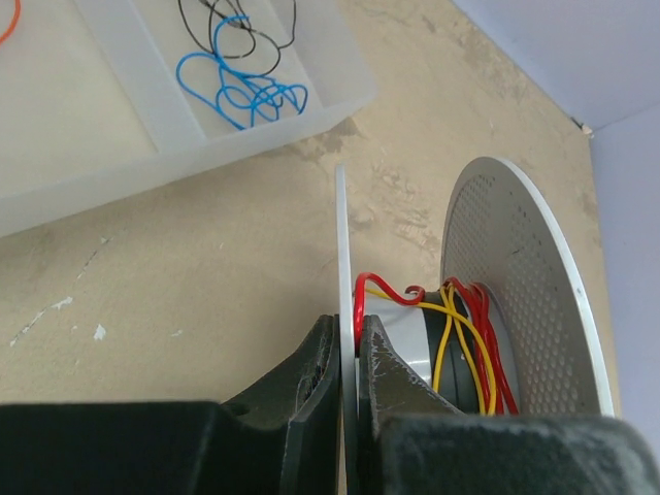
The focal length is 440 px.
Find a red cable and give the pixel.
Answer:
(491, 349)

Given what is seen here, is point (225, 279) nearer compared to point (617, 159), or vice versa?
point (225, 279)

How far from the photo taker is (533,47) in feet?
2.022

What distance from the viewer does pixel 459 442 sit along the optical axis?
0.101 ft

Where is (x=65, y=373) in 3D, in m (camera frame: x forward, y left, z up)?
(0.220, 0.123, -0.059)

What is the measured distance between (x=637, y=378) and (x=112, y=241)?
663 millimetres

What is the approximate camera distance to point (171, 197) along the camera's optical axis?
0.893 ft

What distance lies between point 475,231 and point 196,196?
6.71 inches

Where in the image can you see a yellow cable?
(439, 361)

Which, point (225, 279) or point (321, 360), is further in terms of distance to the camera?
point (225, 279)

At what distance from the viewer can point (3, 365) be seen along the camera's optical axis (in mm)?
209

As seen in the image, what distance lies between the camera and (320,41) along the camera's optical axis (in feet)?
1.099

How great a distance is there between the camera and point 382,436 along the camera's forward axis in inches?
1.25

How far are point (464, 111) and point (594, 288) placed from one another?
12.71 inches

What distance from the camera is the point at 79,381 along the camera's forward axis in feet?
0.731

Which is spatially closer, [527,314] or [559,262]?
[559,262]

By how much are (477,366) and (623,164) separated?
2.327 feet

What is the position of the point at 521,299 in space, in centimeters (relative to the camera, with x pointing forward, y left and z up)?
(15.6, -7.0, -1.9)

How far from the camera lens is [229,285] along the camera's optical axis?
27.9 cm
